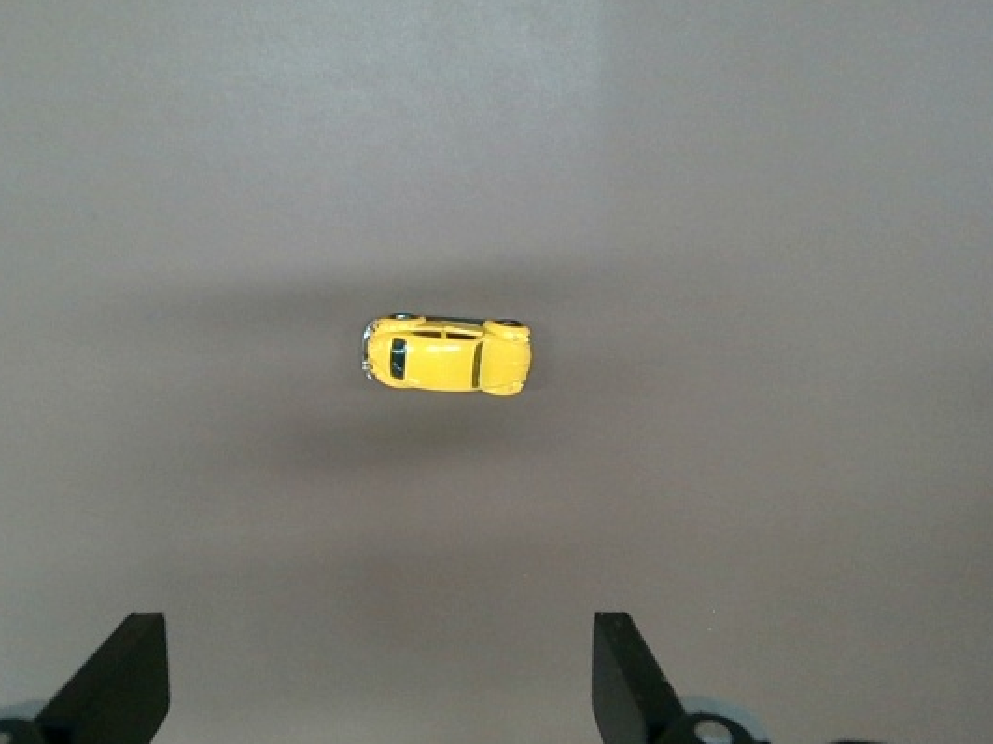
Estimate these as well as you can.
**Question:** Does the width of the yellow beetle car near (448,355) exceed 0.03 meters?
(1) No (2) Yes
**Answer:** 2

